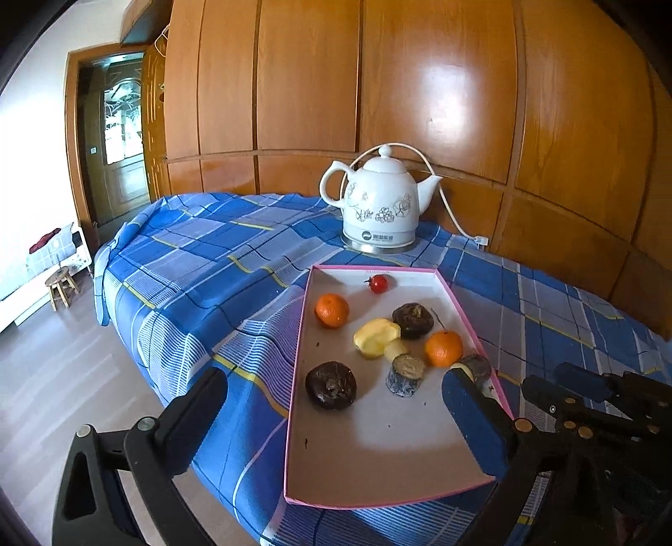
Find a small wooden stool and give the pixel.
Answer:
[58,284]

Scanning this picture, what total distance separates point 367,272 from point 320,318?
0.118 meters

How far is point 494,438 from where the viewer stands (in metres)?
0.062

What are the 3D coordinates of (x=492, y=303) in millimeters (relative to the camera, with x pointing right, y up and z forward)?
(250, -16, 355)

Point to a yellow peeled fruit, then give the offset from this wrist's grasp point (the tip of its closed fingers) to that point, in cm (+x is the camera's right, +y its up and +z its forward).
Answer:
(374, 337), offset (4.2, -1.0, 13.0)

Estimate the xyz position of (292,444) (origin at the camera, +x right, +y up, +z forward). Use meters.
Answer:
(-0.033, -0.120, 0.178)

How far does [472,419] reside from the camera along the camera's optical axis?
7.8 cm

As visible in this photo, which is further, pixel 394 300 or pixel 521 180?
pixel 521 180

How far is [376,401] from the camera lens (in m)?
0.220

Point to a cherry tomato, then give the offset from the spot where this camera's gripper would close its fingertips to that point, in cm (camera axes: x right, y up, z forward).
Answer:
(379, 283), offset (6.2, 4.8, 22.1)

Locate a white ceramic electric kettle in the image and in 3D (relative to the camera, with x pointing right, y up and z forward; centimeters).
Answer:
(380,206), at (8.0, 14.9, 42.2)

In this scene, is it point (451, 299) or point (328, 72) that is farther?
point (328, 72)

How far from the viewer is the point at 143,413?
2.199ft

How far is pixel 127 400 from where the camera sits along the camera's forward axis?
691 millimetres

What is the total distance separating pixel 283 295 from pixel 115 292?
1.211ft

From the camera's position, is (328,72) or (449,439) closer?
(449,439)

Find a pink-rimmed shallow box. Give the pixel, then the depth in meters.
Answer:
(391, 457), 0.175 meters

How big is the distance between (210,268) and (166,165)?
1199 millimetres

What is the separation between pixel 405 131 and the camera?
19.92 inches

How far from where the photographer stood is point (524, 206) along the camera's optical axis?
441mm

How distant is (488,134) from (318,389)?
0.584 metres

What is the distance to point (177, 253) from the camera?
47.2cm
